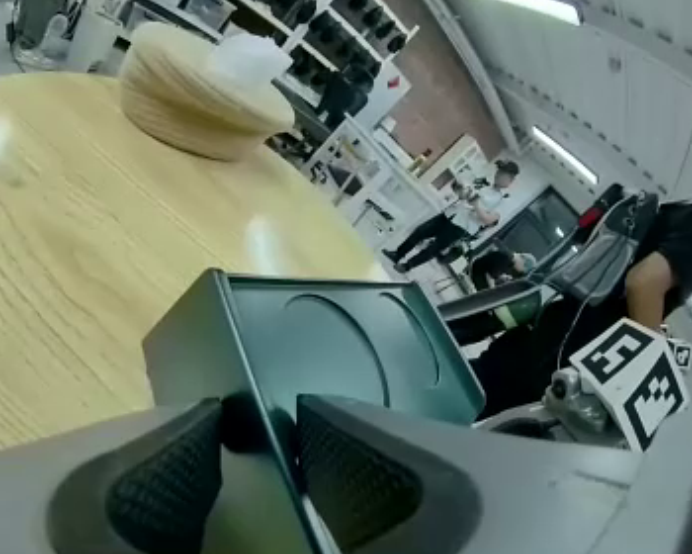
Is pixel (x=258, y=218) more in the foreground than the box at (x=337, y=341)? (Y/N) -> N
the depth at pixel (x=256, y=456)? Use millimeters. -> 98
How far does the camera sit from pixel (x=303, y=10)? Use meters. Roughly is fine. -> 2.42
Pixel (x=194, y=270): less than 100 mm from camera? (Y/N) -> N
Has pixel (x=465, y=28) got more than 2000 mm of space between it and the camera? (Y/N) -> Y
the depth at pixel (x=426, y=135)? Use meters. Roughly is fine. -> 5.13
